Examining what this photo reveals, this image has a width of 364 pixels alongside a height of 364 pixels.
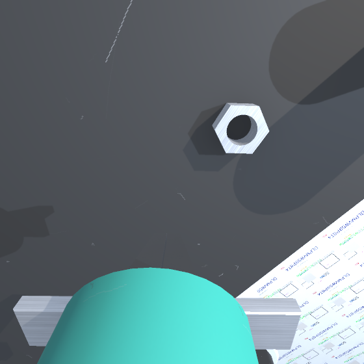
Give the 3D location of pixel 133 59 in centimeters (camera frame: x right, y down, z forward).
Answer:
(-3.9, -9.9, 19.6)

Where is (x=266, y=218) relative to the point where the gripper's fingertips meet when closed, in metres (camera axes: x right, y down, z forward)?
(0.096, 0.009, 0.128)

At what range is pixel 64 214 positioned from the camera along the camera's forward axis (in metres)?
0.253

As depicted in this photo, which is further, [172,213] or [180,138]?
[172,213]

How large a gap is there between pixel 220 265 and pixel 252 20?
238 mm

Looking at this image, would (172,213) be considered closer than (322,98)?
No

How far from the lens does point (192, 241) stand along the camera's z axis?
26.6 cm

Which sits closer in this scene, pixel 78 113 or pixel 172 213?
pixel 78 113

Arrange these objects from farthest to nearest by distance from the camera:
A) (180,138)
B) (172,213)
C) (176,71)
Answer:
(172,213), (180,138), (176,71)

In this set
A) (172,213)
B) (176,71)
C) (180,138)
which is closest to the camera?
(176,71)

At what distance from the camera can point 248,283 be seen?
28.9 cm

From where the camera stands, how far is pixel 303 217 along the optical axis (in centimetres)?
25.2

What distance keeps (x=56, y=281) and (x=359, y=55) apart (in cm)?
37.8

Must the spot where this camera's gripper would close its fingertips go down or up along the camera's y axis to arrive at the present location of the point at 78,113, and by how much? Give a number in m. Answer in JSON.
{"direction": "up", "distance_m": 0.088}

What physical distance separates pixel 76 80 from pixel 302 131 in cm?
20.0

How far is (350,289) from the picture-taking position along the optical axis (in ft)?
4.258

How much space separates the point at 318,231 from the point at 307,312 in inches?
55.80

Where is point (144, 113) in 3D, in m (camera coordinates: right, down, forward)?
(-0.033, -0.060, 0.212)

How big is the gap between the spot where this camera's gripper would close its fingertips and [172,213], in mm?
126

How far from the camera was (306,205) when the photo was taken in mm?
247

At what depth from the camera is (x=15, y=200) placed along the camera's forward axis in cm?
24.8

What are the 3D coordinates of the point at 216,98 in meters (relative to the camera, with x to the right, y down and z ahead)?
(0.029, -0.072, 0.207)

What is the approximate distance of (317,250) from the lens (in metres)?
1.198

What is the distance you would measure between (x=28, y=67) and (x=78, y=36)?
4.9 centimetres

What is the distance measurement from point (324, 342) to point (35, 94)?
6.263 ft

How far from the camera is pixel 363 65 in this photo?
0.643ft
